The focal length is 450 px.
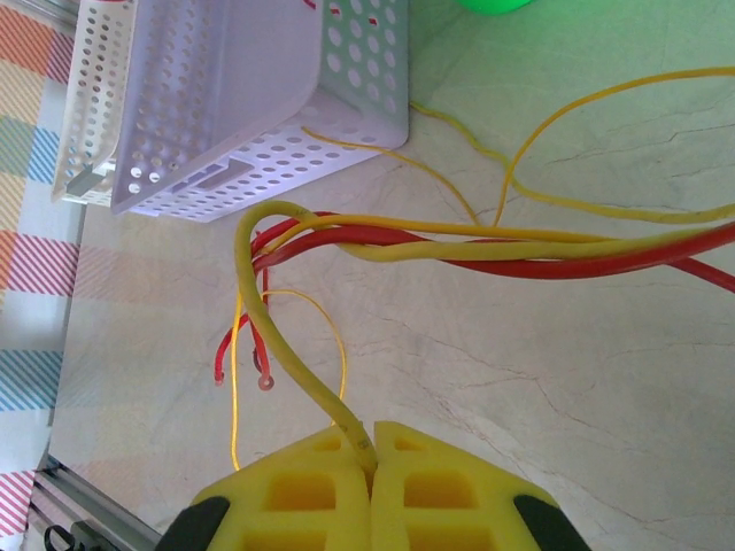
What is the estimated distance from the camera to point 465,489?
0.070m

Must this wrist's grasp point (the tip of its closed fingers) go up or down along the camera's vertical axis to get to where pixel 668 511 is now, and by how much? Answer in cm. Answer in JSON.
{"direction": "down", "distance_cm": 4.8}

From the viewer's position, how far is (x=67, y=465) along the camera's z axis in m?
0.580

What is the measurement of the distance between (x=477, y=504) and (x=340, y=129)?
0.212 meters

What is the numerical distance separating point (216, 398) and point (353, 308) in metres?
0.164

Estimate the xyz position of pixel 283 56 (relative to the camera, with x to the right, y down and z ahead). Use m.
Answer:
(-0.066, -0.184, 0.375)

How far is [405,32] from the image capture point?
275 millimetres

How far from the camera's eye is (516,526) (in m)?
0.057

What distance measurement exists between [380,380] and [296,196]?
6.01 inches

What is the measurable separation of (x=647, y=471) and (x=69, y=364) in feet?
2.320

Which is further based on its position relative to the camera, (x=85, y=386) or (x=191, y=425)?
(x=85, y=386)

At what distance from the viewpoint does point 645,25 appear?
0.189 metres

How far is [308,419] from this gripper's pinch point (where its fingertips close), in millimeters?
208

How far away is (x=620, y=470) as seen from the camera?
0.557ft

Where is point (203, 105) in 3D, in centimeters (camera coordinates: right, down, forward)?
(-15.3, -16.6, 43.4)

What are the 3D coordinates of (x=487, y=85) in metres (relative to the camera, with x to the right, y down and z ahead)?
(0.066, -0.101, 0.238)

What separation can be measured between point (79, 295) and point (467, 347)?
636 mm

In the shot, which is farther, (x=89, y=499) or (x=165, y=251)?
(x=89, y=499)

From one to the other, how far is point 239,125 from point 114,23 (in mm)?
346

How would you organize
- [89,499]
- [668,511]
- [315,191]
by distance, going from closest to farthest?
[668,511]
[315,191]
[89,499]

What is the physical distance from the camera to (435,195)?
0.818 feet

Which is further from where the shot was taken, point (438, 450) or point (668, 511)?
point (668, 511)

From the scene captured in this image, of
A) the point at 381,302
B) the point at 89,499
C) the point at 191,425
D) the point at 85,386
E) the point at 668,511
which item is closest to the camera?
the point at 668,511

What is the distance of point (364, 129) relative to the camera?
0.803 feet

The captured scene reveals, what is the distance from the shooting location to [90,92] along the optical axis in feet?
1.828

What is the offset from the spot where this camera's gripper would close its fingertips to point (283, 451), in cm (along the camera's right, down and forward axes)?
(-1.5, -0.5, -1.5)

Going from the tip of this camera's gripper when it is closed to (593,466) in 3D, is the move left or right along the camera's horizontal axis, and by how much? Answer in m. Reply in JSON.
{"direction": "right", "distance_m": 0.090}
